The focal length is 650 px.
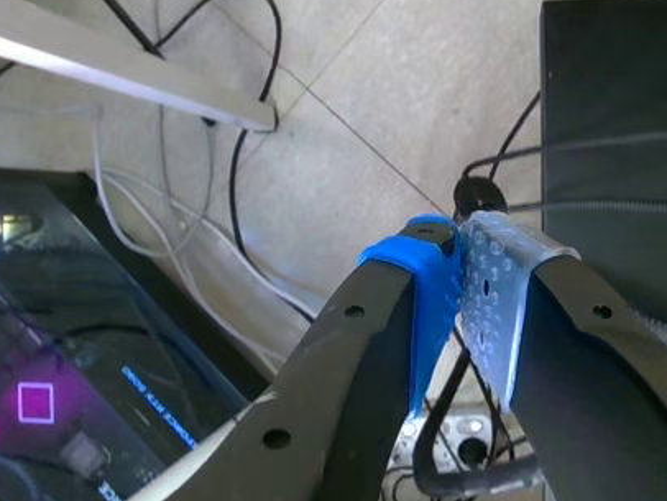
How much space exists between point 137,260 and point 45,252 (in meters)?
0.11

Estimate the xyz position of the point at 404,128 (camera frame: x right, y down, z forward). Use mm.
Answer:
(93, -158, 826)

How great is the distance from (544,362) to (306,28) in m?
0.82

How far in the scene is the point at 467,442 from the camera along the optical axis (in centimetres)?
80.3

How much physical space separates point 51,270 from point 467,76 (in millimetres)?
575

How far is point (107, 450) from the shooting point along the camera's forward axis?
746 mm

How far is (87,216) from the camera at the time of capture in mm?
853

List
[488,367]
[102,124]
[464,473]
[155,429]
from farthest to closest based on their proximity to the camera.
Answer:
[102,124]
[155,429]
[464,473]
[488,367]

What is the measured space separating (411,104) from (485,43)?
0.397ft

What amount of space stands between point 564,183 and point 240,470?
292 millimetres

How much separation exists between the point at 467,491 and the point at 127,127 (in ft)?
2.38

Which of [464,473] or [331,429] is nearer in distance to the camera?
[331,429]

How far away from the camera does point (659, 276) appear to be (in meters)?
0.31

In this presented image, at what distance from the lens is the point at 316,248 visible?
87.2 cm

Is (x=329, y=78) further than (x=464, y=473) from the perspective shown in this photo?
Yes

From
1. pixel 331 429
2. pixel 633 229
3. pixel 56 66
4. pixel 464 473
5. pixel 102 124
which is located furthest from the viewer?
pixel 102 124

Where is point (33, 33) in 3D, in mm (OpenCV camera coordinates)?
(-190, -139, 426)

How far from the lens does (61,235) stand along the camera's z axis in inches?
33.06

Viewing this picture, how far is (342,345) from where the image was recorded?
0.08 meters

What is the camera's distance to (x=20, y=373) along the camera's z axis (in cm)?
75.7

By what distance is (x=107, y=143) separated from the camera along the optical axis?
3.050 feet

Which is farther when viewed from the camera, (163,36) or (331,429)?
(163,36)

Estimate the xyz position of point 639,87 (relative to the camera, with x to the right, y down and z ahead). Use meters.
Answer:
(0.154, -0.082, 0.305)
